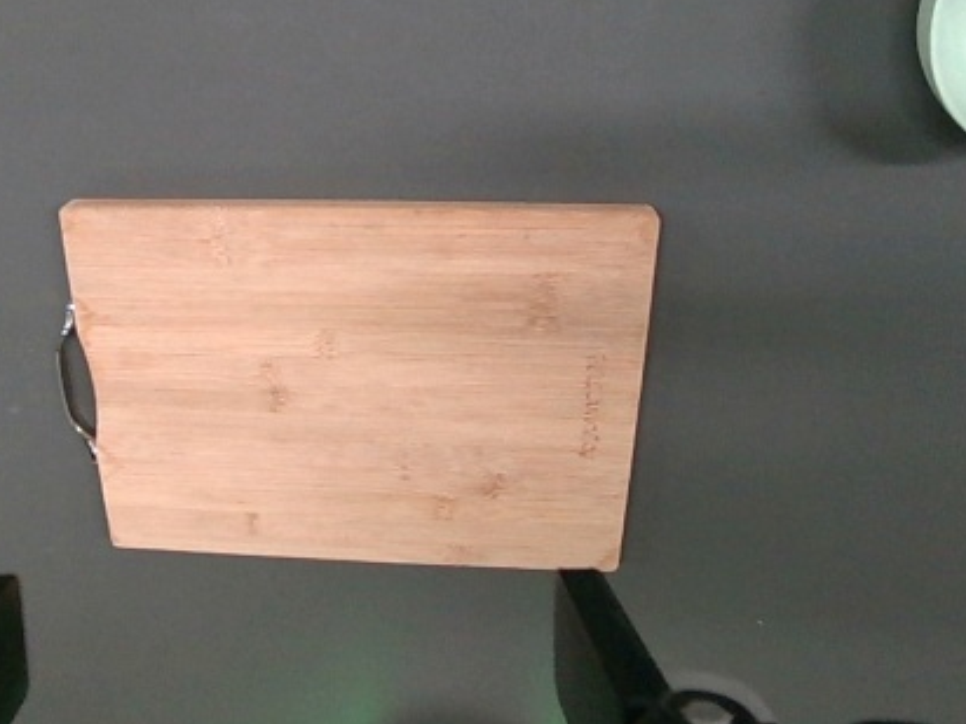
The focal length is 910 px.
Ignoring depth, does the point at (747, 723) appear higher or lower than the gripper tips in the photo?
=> lower
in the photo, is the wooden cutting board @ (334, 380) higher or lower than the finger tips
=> higher
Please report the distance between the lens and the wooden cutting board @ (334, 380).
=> 53.8 cm
